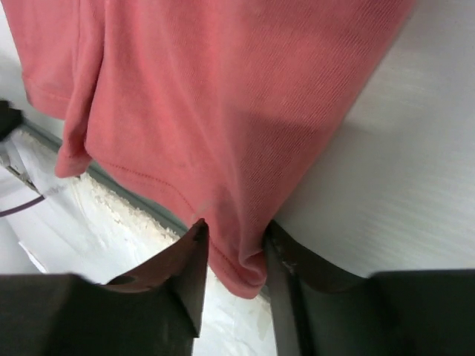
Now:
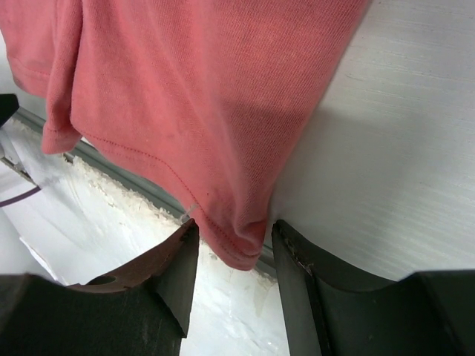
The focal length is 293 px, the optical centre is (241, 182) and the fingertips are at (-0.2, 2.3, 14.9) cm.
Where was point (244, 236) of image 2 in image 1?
[248, 266]
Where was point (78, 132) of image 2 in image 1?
[91, 157]
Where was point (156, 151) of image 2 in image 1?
[167, 177]
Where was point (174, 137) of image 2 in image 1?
[185, 167]
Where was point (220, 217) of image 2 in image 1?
[227, 246]
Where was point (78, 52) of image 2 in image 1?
[96, 85]
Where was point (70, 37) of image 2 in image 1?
[90, 71]
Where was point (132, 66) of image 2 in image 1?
[148, 100]
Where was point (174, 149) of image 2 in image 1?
[185, 177]
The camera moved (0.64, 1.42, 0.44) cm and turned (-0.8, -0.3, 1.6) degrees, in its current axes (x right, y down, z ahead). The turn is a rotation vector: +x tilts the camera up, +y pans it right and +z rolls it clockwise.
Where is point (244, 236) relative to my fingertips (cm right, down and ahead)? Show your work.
In image 1: (248, 266)
Lens distortion: small
With the camera's turn undone = (248, 266) rotated by (0.8, 0.3, -1.6) degrees = (252, 261)
Disparity in y = 261 - 236 = 25 px
Pixels from centre = 261 - 182 = 79 px
Depth = (focal length * move down - pixels from centre * move ahead) / disparity = (293 * 1.42 - 79 * 0.44) / 25 = (416.06 - 34.76) / 25 = 381.3 / 25 = 15.3 cm
Right of the camera = (x - centre x) * depth / focal length = (244 - 241) * 15.3 / 293 = 0.2 cm
Down from the camera = (y - centre y) * depth / focal length = (236 - 182) * 15.3 / 293 = 2.8 cm
Offset = (right, down, depth) - fingertips = (0.2, 2.8, 15.3) - (-0.2, 2.3, 14.9) = (0.4, 0.5, 0.4) cm
If I closed now, would that point be between the fingertips? yes
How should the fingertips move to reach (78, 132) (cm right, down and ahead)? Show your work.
In image 1: (91, 157)
Lens distortion: small
With the camera's turn undone = (91, 157) rotated by (0.8, 0.3, -1.6) degrees = (92, 157)
Disparity in y = 157 - 132 = 25 px
Pixels from centre = 157 - 182 = -25 px
Depth = (focal length * move down - pixels from centre * move ahead) / disparity = (293 * 1.42 - (-25) * 0.44) / 25 = (416.06 - (-11)) / 25 = 427.06 / 25 = 17.1 cm
Right of the camera = (x - centre x) * depth / focal length = (78 - 241) * 17.1 / 293 = -9.5 cm
Down from the camera = (y - centre y) * depth / focal length = (132 - 182) * 17.1 / 293 = -2.9 cm
Offset = (right, down, depth) - fingertips = (-9.5, -2.9, 17.1) - (-0.2, 2.3, 14.9) = (-9.3, -5.2, 2.2) cm
If I closed now, would that point be between the fingertips? no
